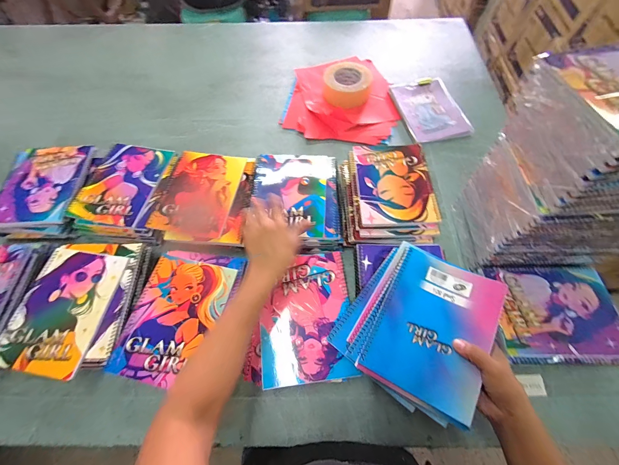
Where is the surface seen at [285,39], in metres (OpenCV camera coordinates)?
(-0.083, -0.660, 0.981)

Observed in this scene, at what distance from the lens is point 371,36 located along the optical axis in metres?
0.986

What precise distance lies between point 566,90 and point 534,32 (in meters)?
1.581

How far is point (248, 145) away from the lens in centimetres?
72.8

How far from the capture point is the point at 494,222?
1.543ft

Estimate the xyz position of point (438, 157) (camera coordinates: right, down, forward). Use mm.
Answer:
(318, -185, 705)

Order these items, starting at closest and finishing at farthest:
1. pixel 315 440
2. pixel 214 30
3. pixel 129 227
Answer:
1. pixel 315 440
2. pixel 129 227
3. pixel 214 30

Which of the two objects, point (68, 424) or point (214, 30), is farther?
point (214, 30)

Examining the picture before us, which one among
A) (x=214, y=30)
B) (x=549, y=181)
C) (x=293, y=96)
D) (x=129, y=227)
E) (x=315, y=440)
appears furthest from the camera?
(x=214, y=30)

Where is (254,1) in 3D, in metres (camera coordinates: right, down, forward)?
(-0.381, -1.611, 1.994)

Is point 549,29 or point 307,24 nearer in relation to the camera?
point 307,24

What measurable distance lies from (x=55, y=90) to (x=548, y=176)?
50.57 inches

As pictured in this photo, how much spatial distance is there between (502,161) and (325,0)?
1581mm

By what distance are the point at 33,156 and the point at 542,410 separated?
1152 millimetres

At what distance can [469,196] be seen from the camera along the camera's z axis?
548 millimetres

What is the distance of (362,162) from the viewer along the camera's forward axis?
0.611 meters

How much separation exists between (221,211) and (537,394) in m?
0.649

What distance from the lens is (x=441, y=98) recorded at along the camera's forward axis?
2.622ft

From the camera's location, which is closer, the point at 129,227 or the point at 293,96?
the point at 129,227

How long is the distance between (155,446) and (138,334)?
229mm

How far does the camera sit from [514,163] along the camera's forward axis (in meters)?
0.416

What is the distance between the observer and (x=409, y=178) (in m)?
0.585

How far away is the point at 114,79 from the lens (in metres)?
0.929
